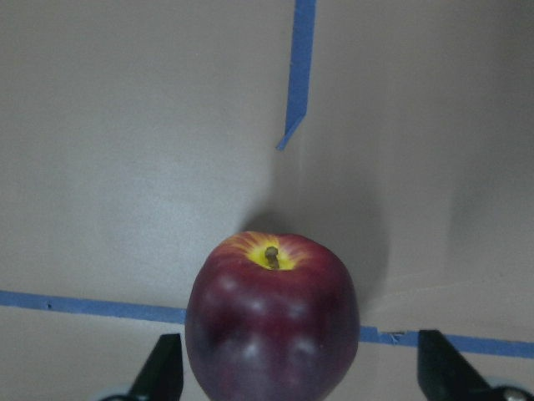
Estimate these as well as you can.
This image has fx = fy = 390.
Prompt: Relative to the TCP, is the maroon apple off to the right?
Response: No.

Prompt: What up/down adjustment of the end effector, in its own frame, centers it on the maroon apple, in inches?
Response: Up by 0.6 in.

